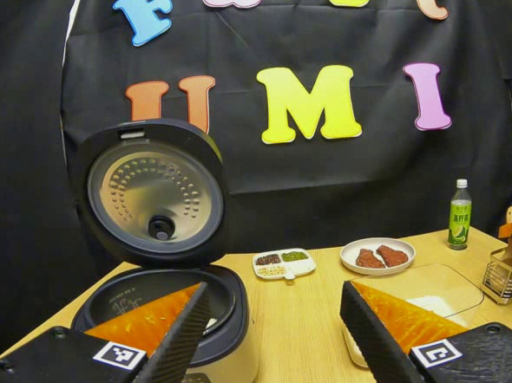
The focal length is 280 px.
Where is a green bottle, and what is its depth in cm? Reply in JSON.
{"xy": [461, 215], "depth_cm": 61.9}
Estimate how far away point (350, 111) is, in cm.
93.1
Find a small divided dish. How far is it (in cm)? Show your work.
Location: (284, 262)
Opposite edges: (253, 269), (314, 261)
Size in pixels = sqrt((314 - 253)^2 + (269 - 261)^2) = 62 px
Real size: about 15.8 cm
Depth = focal length * real size / size in pixels = 280 * 15.8 / 62 = 71.4 cm
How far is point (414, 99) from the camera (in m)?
0.916
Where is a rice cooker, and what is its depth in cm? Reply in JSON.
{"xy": [231, 359], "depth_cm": 20.8}
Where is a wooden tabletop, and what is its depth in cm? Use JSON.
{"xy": [302, 373], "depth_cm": 28.5}
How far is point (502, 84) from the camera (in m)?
0.876
